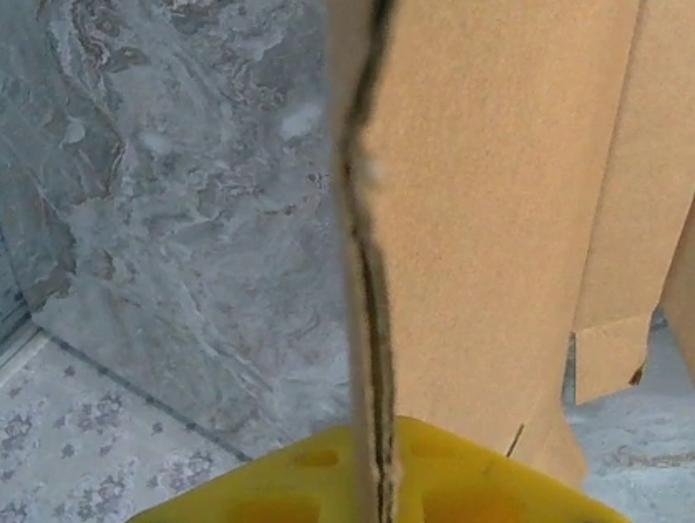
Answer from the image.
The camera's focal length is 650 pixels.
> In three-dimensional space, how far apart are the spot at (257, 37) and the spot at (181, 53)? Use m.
Roughly 0.051 metres.
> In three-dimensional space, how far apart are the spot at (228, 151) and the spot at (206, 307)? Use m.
Roughly 0.167 metres.
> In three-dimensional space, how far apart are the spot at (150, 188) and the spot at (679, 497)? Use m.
Roughly 0.364 metres.
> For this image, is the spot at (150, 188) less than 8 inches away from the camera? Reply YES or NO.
NO
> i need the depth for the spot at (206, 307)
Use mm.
About 484 millimetres from the camera.
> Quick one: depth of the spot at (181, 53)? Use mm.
The depth is 316 millimetres.
